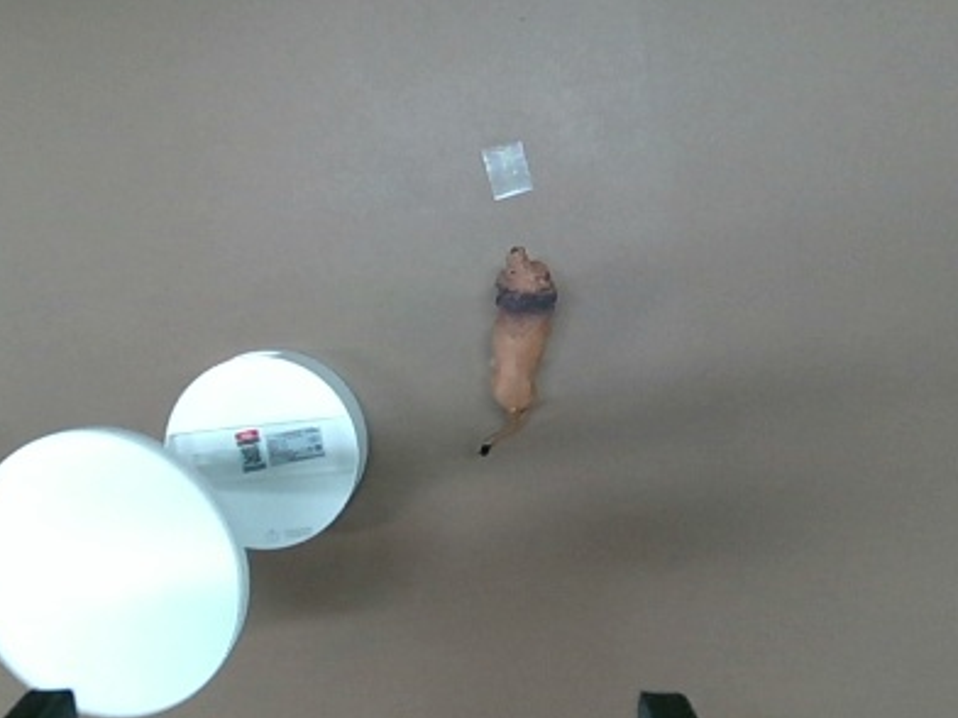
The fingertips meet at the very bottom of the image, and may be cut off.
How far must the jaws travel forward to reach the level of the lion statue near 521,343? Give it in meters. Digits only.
0.359
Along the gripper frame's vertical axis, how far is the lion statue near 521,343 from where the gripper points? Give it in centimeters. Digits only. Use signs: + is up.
+3.9
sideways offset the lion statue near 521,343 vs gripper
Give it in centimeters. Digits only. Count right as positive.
+6.5
